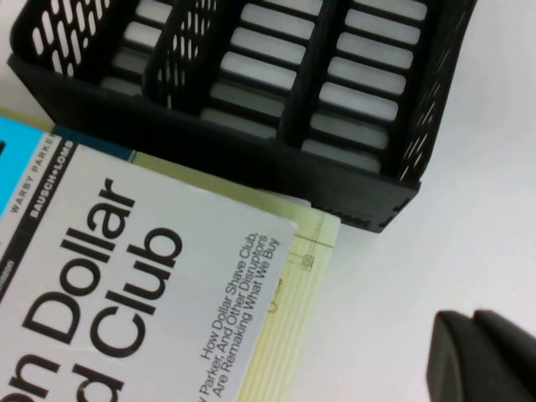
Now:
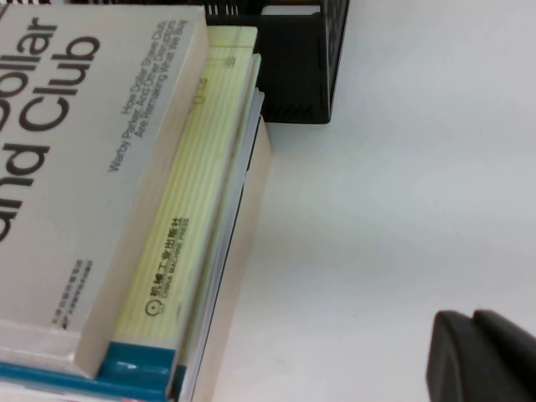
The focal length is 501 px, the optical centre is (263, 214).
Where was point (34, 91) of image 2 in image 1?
[107, 296]
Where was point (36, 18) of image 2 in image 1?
[110, 181]
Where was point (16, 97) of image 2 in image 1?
[86, 298]
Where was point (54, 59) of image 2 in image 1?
[131, 252]
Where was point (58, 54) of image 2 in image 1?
[135, 246]
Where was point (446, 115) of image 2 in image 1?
[484, 256]
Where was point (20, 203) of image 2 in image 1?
out of view
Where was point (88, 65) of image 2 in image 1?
[168, 274]
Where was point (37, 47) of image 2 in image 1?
[111, 227]
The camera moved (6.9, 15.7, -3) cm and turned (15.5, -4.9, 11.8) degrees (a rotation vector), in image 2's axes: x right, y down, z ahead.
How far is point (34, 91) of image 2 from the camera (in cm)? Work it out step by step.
Same point in image 1: (107, 296)
Lens distortion: small
With the camera's turn undone = (107, 296) rotated by (-15.5, 4.9, -11.8) degrees = (176, 470)
Disparity in y = 470 - 91 = 379 px
Pixels from centre = 470 - 214 = 256 px
Depth = (focal length × move down - pixels from centre × move ahead) / disparity = (501 × 15.7 - 256 × (-3)) / 379 = (7865.7 - (-768)) / 379 = 8633.7 / 379 = 22.8 cm
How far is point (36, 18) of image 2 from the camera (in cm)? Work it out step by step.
Same point in image 1: (110, 181)
Lens distortion: small
With the camera's turn undone = (110, 181) rotated by (-15.5, 4.9, -11.8) degrees = (163, 345)
Disparity in y = 345 - 18 = 327 px
Pixels from centre = 345 - 214 = 131 px
Depth = (focal length × move down - pixels from centre × move ahead) / disparity = (501 × 15.7 - 131 × (-3)) / 327 = (7865.7 - (-393)) / 327 = 8258.7 / 327 = 25.3 cm
